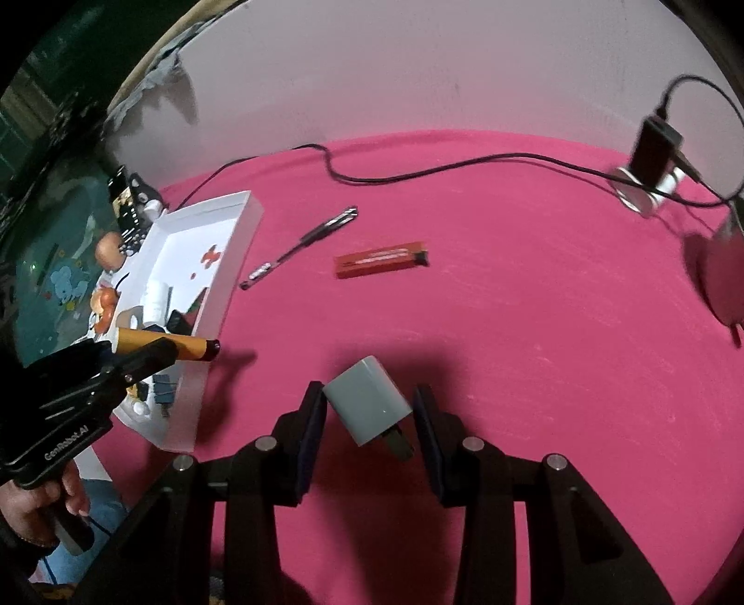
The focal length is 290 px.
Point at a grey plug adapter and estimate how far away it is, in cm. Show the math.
Location: (368, 402)
Edges: (350, 433), (403, 396)
Size in the image = √((403 - 350)² + (433 - 396)²) = 65 px
Actual size ≈ 2.5 cm
Distance = focal length · actual size / size in the image = 290 · 2.5 / 65 = 11.2 cm
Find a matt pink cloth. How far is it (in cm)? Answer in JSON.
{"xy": [556, 320], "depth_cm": 17.9}
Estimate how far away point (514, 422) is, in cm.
16.6
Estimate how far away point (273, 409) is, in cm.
22.7
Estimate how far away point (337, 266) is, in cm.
24.5
